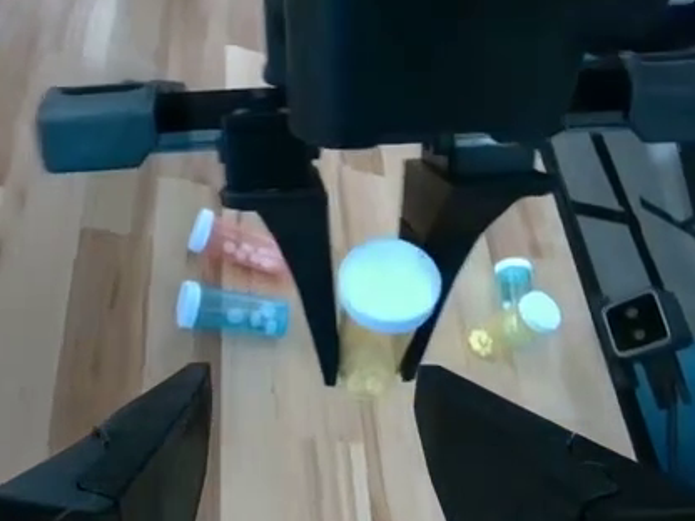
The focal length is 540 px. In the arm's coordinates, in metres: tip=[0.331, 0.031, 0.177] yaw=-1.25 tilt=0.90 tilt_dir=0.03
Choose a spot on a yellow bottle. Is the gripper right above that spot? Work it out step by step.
Yellow bottle: pixel (381, 309)
Going straight down, the gripper lands at: (166, 511)
Gap right in the picture ≈ 0.021 m
Gap up in the picture ≈ 0.027 m
Picture right, in the arm's axes = (cos(yaw), sin(yaw)) = (cos(-1.25), sin(-1.25)) = (0.315, -0.949)
Picture up, in the arm's axes = (-sin(yaw), cos(yaw)) = (0.949, 0.315)
Move = gap right × picture right + gap up × picture up = 0.021 × (0.315, -0.949) + 0.027 × (0.949, 0.315) = (0.032, -0.011) m
Target = tip + move = (0.331, 0.031) + (0.032, -0.011) = (0.363, 0.020) m
Length of the move = √(0.032² + (-0.011)²) = 0.034 m
Lined up (within 0.02 m)? 0.034 ≥ 0.02, so no
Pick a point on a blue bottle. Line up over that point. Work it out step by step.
Blue bottle: pixel (234, 309)
Going straight down, the gripper lands at: (166, 511)
Gap right in the picture ≈ 0.027 m
Gap up in the picture ≈ 0.110 m
Picture right, in the arm's axes = (cos(yaw), sin(yaw)) = (cos(-1.25), sin(-1.25)) = (0.315, -0.949)
Picture up, in the arm's axes = (-sin(yaw), cos(yaw)) = (0.949, 0.315)
Move = gap right × picture right + gap up × picture up = 0.027 × (0.315, -0.949) + 0.110 × (0.949, 0.315) = (0.113, 0.009) m
Target = tip + move = (0.331, 0.031) + (0.113, 0.009) = (0.444, 0.040) m
Length of the move = √(0.113² + 0.009²) = 0.113 m
Lined up already (within 0.02 m)? 0.113 ≥ 0.02, so no
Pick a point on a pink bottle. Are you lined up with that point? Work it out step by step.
Pink bottle: pixel (236, 242)
Going straight down, the gripper lands at: (166, 511)
Gap right in the picture ≈ 0.029 m
Gap up in the picture ≈ 0.164 m
Picture right, in the arm's axes = (cos(yaw), sin(yaw)) = (cos(-1.25), sin(-1.25)) = (0.315, -0.949)
Picture up, in the arm's axes = (-sin(yaw), cos(yaw)) = (0.949, 0.315)
Move = gap right × picture right + gap up × picture up = 0.029 × (0.315, -0.949) + 0.164 × (0.949, 0.315) = (0.165, 0.024) m
Target = tip + move = (0.331, 0.031) + (0.165, 0.024) = (0.496, 0.055) m
Length of the move = √(0.165² + 0.024²) = 0.167 m
Lined up (within 0.02 m)? 0.167 ≥ 0.02, so no
